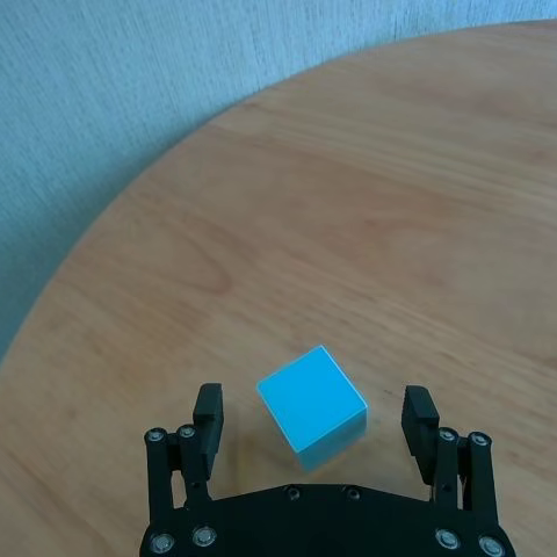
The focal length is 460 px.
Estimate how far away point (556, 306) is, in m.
0.205
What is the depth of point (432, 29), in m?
0.382
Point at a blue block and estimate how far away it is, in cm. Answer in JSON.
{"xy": [317, 406], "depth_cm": 16.2}
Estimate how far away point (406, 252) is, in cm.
23.5
